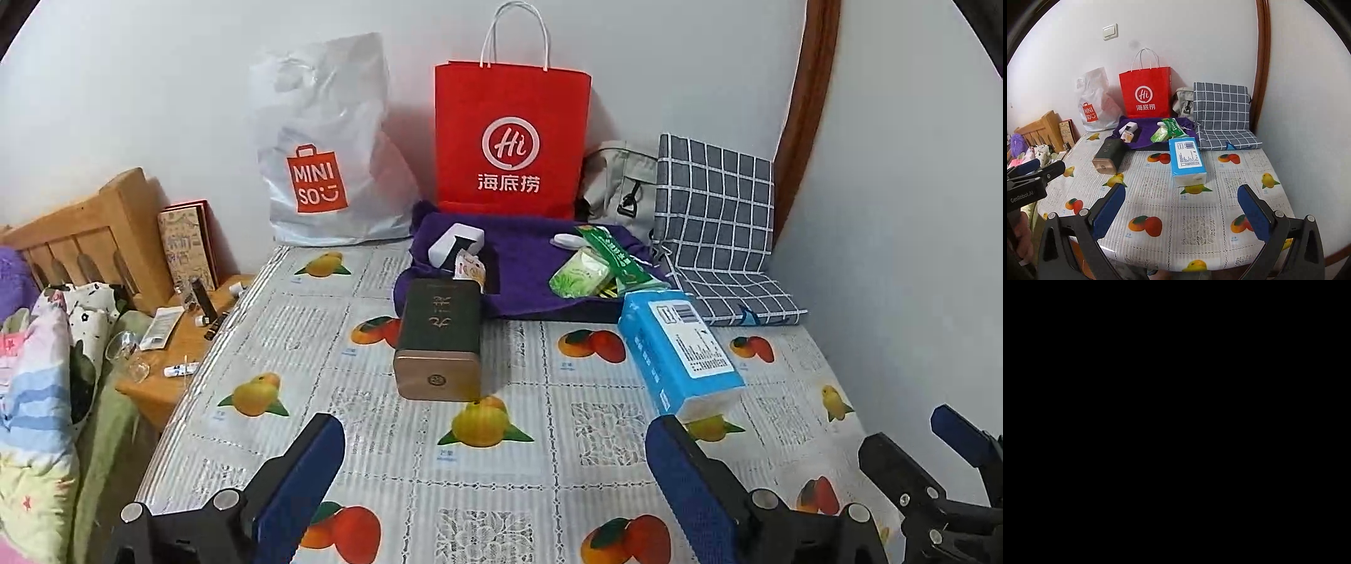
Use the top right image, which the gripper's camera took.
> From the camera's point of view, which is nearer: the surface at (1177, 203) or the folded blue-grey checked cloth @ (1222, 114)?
The surface at (1177, 203), I think.
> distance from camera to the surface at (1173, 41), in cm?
About 49.2 cm.
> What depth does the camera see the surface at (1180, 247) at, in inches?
Roughly 8.8 in from the viewpoint.
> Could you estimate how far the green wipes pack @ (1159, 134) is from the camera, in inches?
Looks like 19.4 in.
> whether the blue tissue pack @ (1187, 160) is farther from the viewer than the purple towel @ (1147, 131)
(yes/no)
no
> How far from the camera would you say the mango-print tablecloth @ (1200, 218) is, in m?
Its depth is about 0.283 m.
